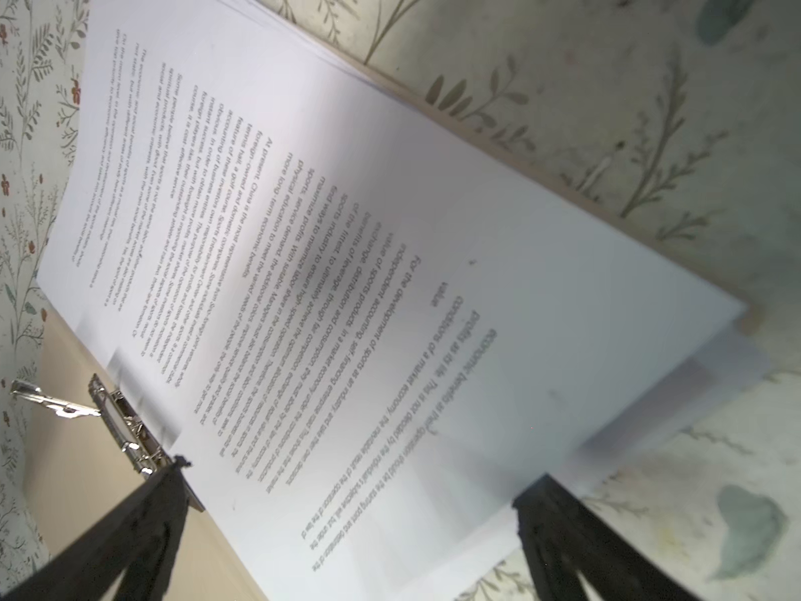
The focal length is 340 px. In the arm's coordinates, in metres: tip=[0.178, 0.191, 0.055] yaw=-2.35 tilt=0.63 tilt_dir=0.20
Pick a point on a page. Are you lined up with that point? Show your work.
Page: pixel (371, 324)
Where the gripper would land if lowered straight down: (406, 418)
Error right in the picture ≈ -0.015 m
Error up in the picture ≈ 0.034 m
Picture right, in the arm's axes = (cos(yaw), sin(yaw)) = (cos(-2.35), sin(-2.35)) = (-0.703, -0.711)
Picture up, in the arm's axes = (-sin(yaw), cos(yaw)) = (0.711, -0.703)
Move = error right * picture right + error up * picture up = -0.015 * (-0.703, -0.711) + 0.034 * (0.711, -0.703) = (0.035, -0.013) m
Target = tip + move = (0.178, 0.191) + (0.035, -0.013) = (0.213, 0.178) m
Length of the move = sqrt(0.035^2 + (-0.013)^2) = 0.037 m
Lined up (within 0.02 m)? 0.037 >= 0.02, so no
